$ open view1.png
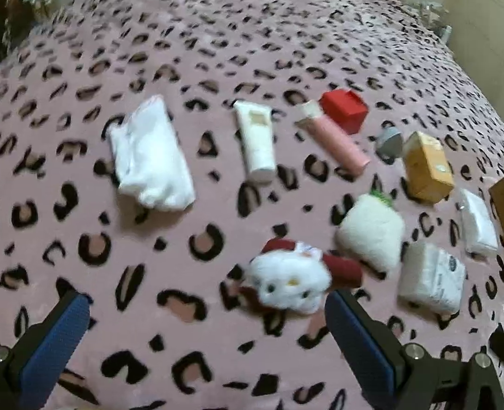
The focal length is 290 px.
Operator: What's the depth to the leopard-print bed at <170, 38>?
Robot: 16.0 inches
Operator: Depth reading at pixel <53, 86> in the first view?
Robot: 12.0 inches
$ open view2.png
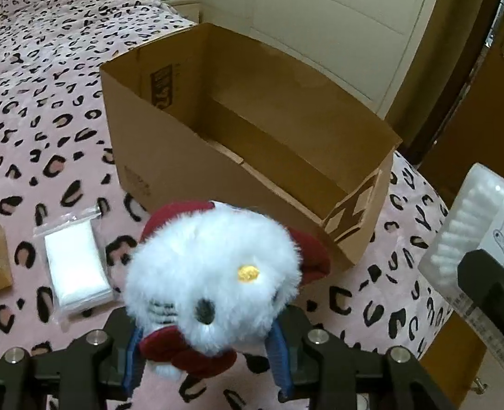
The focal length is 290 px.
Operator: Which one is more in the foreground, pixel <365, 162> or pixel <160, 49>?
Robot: pixel <160, 49>
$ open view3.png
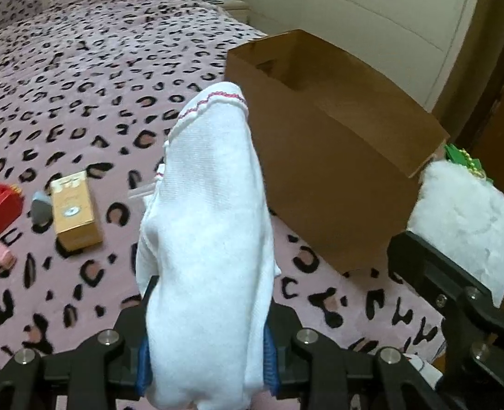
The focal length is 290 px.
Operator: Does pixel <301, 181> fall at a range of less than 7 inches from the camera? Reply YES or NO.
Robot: NO
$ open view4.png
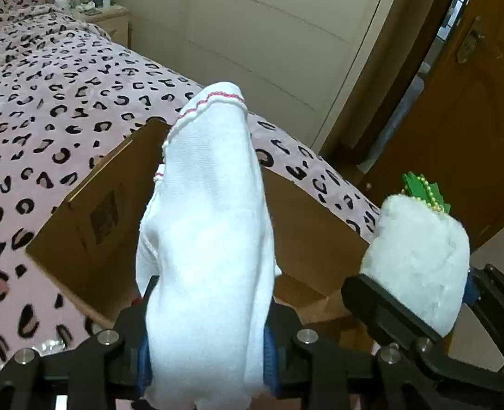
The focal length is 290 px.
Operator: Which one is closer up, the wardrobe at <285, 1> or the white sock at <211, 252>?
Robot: the white sock
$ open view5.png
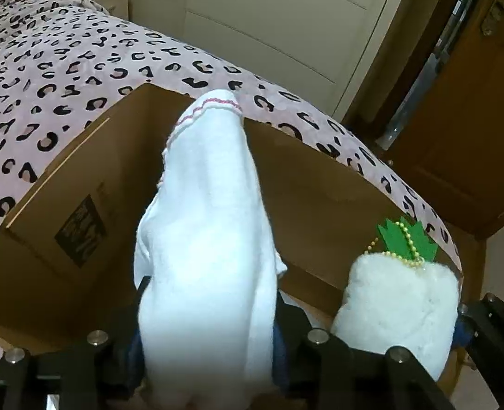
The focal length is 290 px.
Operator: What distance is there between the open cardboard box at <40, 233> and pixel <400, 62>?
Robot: 53.3 inches
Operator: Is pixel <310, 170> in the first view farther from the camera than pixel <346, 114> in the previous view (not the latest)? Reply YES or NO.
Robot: NO
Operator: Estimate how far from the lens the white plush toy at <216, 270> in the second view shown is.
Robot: 2.9 inches
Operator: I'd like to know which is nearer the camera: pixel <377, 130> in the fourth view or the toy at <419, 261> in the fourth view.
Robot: the toy at <419, 261> in the fourth view
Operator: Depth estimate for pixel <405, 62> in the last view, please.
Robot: 39.5 inches
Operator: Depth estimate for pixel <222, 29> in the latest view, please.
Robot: 40.0 inches
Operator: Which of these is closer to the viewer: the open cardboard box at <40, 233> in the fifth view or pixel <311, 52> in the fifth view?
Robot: the open cardboard box at <40, 233> in the fifth view
